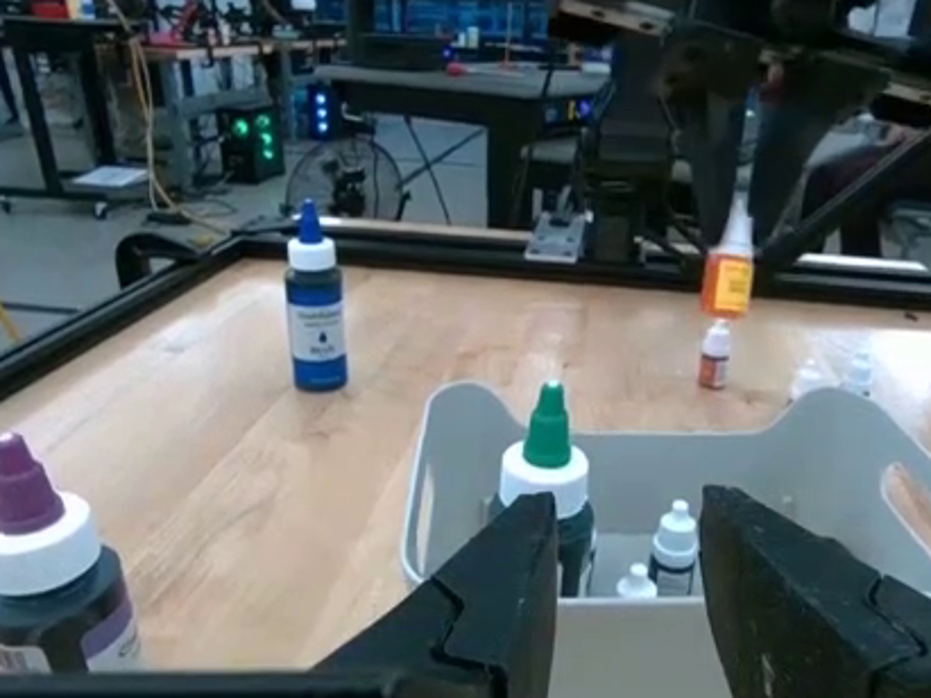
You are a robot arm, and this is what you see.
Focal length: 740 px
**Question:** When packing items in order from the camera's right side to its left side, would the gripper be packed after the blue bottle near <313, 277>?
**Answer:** no

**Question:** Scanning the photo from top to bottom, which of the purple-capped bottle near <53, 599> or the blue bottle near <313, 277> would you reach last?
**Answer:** the purple-capped bottle

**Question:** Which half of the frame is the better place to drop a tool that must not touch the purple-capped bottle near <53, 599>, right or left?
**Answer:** right

